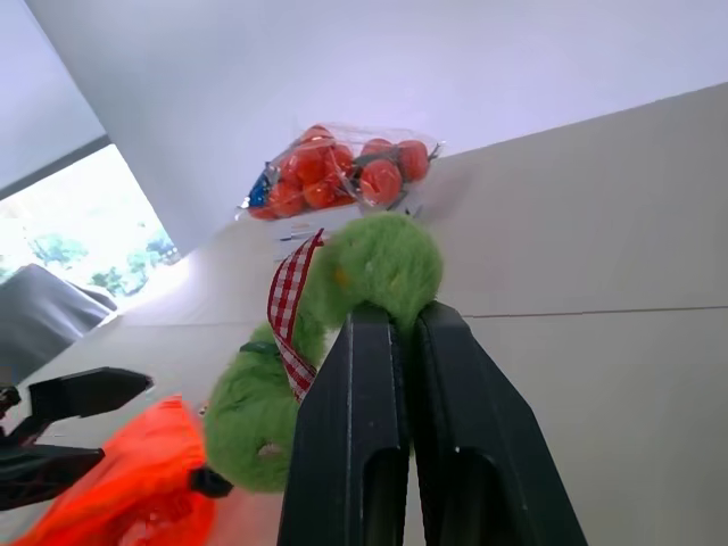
closer to camera (the spot at (321,324) vs the spot at (280,189)) = the spot at (321,324)
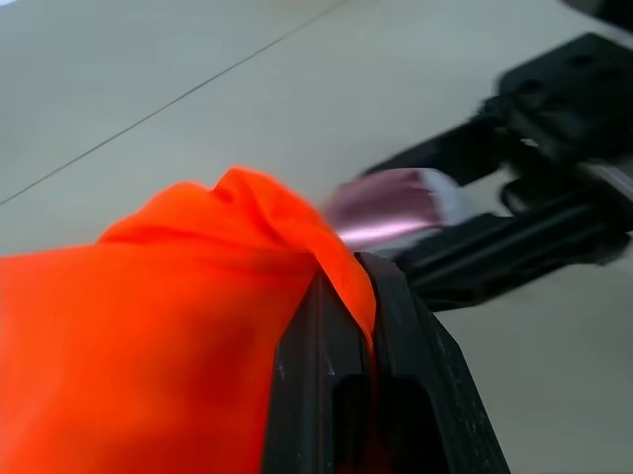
closer to camera (the spot at (511,245) vs the spot at (152,103)) = the spot at (511,245)
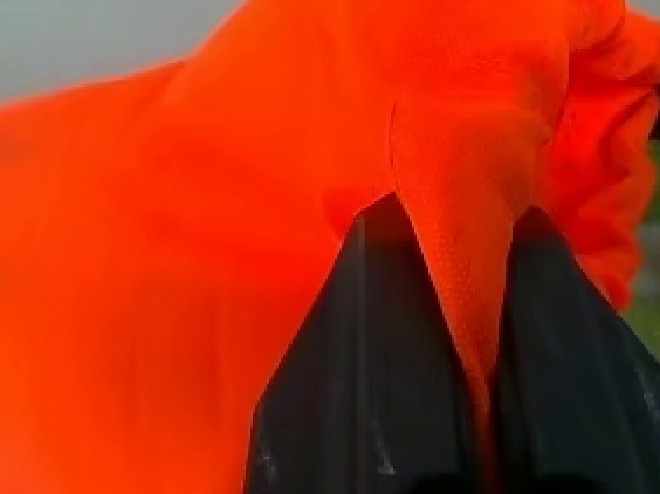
closer to camera (the spot at (282,394) vs the spot at (181,312)) = the spot at (282,394)
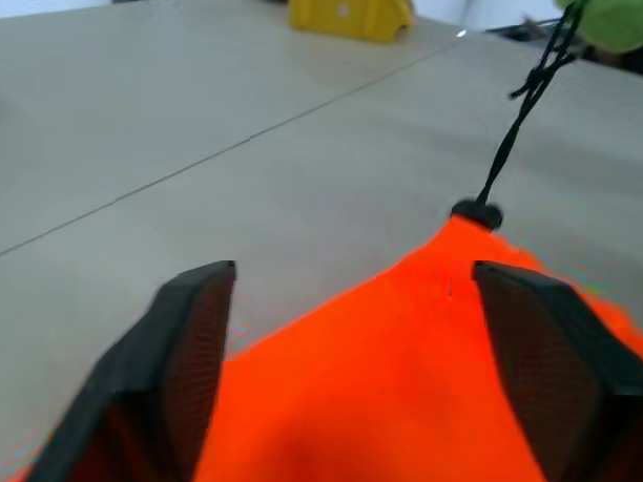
closer to camera (the spot at (472,231) vs the spot at (18,467)) = the spot at (18,467)
